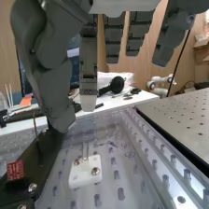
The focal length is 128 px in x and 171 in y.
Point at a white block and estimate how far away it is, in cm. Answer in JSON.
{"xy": [80, 176], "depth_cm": 15.1}
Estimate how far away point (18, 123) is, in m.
0.746
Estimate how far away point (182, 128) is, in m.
0.221
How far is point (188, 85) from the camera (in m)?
2.775
